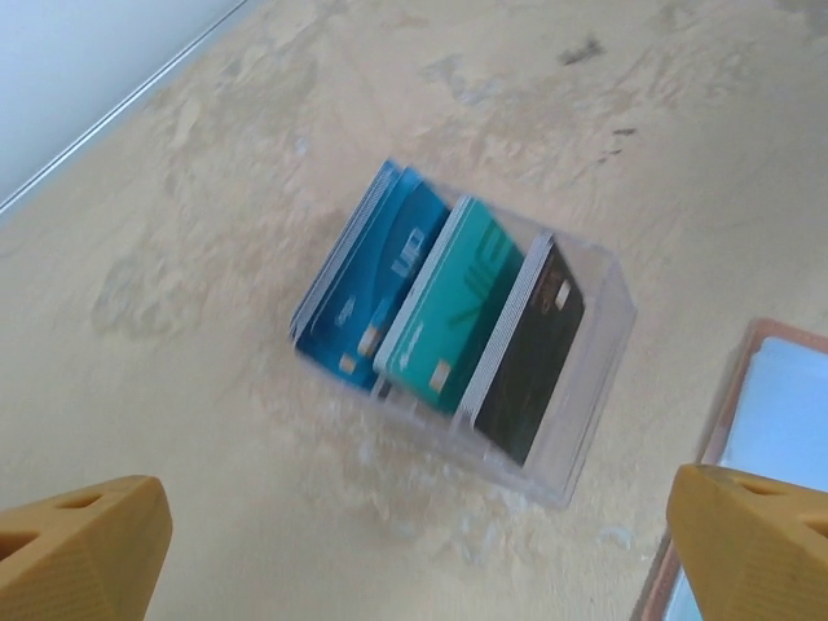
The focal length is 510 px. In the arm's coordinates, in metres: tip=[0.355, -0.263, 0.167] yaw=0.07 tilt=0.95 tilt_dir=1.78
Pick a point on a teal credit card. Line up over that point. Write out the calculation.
Teal credit card: pixel (437, 335)
Going straight down, the gripper lands at: (476, 536)
Offset right in the image ≈ -0.008 m
Offset up in the image ≈ 0.073 m
Image right, in the arm's axes = (cos(yaw), sin(yaw)) = (cos(0.07), sin(0.07)) = (0.998, 0.070)
Image up, in the arm's axes = (-sin(yaw), cos(yaw)) = (-0.070, 0.998)
Move = offset right × image right + offset up × image up = -0.008 × (0.998, 0.070) + 0.073 × (-0.070, 0.998) = (-0.013, 0.072) m
New position = tip + move = (0.355, -0.263) + (-0.013, 0.072) = (0.342, -0.191) m
Length of the move = √((-0.013)² + 0.072²) = 0.073 m
Lined up to begin with (within 0.02 m)? 0.073 ≥ 0.02, so no
